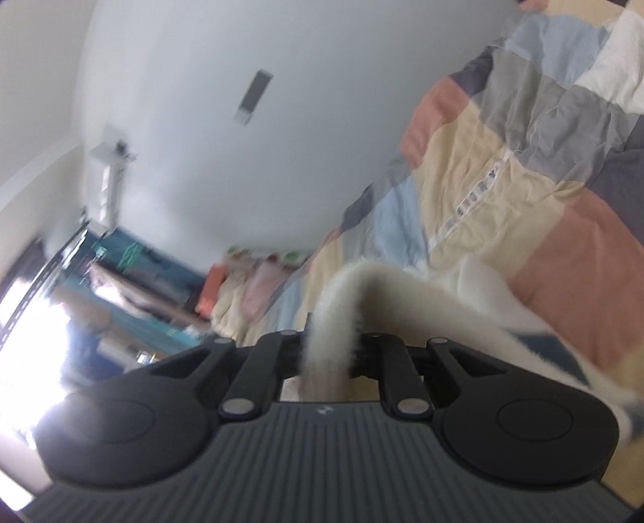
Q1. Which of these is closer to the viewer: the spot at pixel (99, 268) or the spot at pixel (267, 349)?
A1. The spot at pixel (267, 349)

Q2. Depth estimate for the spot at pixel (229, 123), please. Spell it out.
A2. One hundred sixty-nine centimetres

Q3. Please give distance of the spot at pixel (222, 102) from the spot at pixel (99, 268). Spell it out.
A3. One hundred thirty-six centimetres

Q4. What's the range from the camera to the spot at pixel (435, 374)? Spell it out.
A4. Eight centimetres

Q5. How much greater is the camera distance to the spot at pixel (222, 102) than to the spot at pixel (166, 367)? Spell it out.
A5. One hundred fifty-four centimetres

